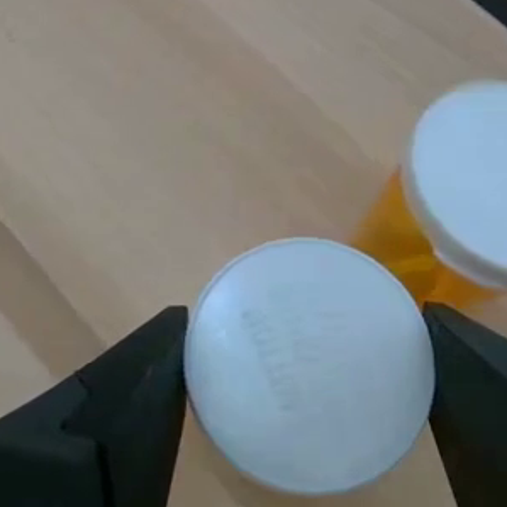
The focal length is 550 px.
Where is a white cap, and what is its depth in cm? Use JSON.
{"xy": [309, 362], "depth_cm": 9.5}
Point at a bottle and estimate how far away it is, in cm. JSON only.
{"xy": [494, 217], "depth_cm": 10.9}
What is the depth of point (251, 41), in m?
0.20
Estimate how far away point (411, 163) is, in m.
0.11
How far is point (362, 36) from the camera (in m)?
0.21
